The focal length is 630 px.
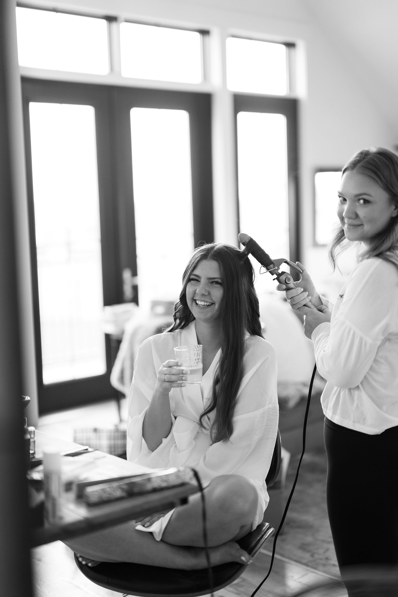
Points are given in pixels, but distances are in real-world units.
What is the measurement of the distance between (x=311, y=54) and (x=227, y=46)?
0.81 m

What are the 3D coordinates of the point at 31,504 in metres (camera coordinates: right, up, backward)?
(-0.29, -0.36, -1.11)

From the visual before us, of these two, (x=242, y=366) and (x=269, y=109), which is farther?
(x=269, y=109)

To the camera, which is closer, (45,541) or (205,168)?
(45,541)

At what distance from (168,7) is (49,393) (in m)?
2.91

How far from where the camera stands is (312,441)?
3.32m

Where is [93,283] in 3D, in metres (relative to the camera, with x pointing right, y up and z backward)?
(-0.77, 0.11, -4.61)

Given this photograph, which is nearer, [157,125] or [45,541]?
[45,541]

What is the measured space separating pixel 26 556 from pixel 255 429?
1.07m

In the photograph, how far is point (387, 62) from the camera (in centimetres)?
534

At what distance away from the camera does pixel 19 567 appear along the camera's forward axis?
2.24 feet

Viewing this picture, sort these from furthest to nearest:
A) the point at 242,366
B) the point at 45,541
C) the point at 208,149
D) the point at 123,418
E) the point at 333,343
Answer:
the point at 208,149 → the point at 123,418 → the point at 242,366 → the point at 333,343 → the point at 45,541

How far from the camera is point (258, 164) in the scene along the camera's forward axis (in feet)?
17.8

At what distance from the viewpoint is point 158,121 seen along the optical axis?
15.9ft

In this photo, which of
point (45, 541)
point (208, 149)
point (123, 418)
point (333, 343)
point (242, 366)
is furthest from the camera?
point (208, 149)

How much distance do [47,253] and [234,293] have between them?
2.88 metres

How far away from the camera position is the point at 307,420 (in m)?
3.01

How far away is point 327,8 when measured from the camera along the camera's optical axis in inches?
206

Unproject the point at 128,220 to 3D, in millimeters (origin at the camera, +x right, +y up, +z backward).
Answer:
(-521, 579, -4688)

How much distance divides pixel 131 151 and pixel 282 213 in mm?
1620

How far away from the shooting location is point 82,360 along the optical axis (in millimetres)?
4633

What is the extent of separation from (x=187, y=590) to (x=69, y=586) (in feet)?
3.18

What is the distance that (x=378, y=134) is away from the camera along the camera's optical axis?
19.5 feet
